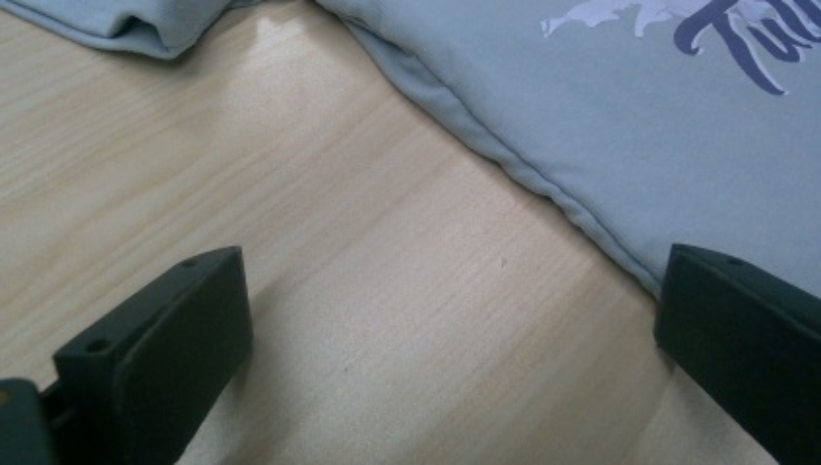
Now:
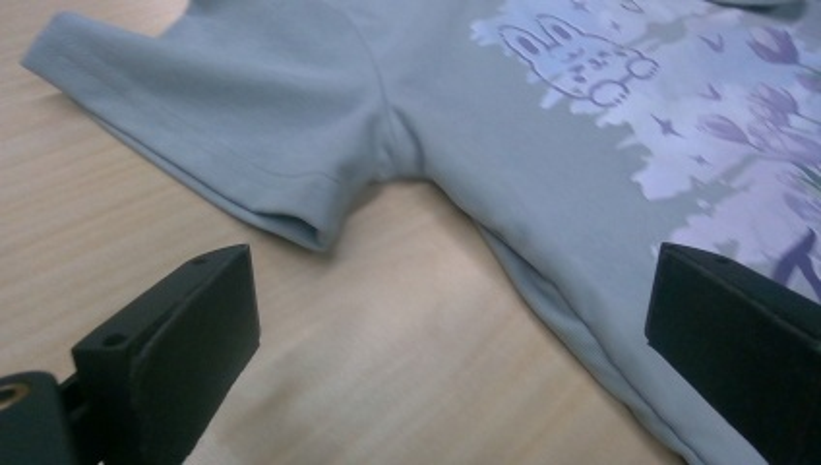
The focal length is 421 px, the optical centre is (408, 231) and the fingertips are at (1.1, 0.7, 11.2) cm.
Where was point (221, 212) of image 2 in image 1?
[79, 46]
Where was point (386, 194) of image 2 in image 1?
[256, 14]
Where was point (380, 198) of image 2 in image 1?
[250, 17]
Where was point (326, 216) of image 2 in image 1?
[162, 9]
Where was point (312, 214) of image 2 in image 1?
[145, 8]
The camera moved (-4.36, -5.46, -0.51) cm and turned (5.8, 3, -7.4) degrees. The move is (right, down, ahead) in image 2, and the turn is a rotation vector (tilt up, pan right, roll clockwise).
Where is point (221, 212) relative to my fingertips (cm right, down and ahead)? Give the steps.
Match in image 1: (79, 46)
Lens distortion: small
With the camera's turn undone = (79, 46) rotated by (-5.8, -3, 7.4) degrees = (82, 47)
Disparity in y = 47 − 212 = -165 px
Pixels from centre = 47 − 231 = -184 px
Depth = (focal length × move down − pixels from centre × move ahead) ÷ disparity = (421 × (-5.46) − (-184) × (-0.51)) ÷ (-165) = (-2298.66 − 93.84) ÷ (-165) = -2392.5 ÷ (-165) = 14.5 cm
Right of the camera = (x − centre x) × depth ÷ focal length = (221 − 408) × 14.5 ÷ 421 = -6.4 cm
Down from the camera = (y − centre y) × depth ÷ focal length = (212 − 231) × 14.5 ÷ 421 = -0.7 cm
From the fingertips = (right, down, depth) − fingertips = (-6.4, -0.7, 14.5) − (1.1, 0.7, 11.2) = (-7.5, -1.4, 3.3) cm
Between the fingers? no
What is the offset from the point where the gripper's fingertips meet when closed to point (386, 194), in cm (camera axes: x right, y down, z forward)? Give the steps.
Match in image 1: (256, 14)
Lens distortion: small
With the camera's turn undone = (256, 14) rotated by (-5.8, -3, 7.4) degrees = (265, 44)
Disparity in y = 44 − 194 = -150 px
Pixels from centre = 44 − 231 = -187 px
Depth = (focal length × move down − pixels from centre × move ahead) ÷ disparity = (421 × (-5.46) − (-187) × (-0.51)) ÷ (-150) = (-2298.66 − 95.37) ÷ (-150) = -2394.03 ÷ (-150) = 16.0 cm
Right of the camera = (x − centre x) × depth ÷ focal length = (386 − 408) × 16.0 ÷ 421 = -0.8 cm
Down from the camera = (y − centre y) × depth ÷ focal length = (194 − 231) × 16.0 ÷ 421 = -1.4 cm
From the fingertips = (right, down, depth) − fingertips = (-0.8, -1.4, 16.0) − (1.1, 0.7, 11.2) = (-1.9, -2.1, 4.8) cm
Between the fingers? no
